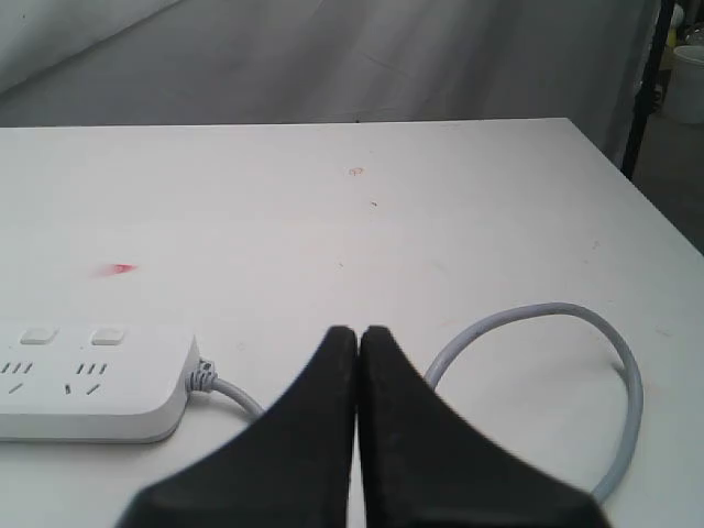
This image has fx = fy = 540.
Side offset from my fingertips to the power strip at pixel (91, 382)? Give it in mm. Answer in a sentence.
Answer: To line the gripper up with the power strip at pixel (91, 382), it needs to move 142 millimetres to the left.
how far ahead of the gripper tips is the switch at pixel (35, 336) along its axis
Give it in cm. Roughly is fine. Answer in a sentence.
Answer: Along the tool axis, the switch at pixel (35, 336) sits beyond the tool tip by 19 centimetres.
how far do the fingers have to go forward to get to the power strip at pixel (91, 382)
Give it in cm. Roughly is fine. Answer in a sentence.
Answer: In the gripper's forward direction, the gap from the tips to the power strip at pixel (91, 382) measures 16 centimetres.
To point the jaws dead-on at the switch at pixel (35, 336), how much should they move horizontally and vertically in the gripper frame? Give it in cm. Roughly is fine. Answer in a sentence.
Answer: The alignment correction needed for the switch at pixel (35, 336) in the gripper's frame is 19 centimetres to the left and 10 centimetres down.
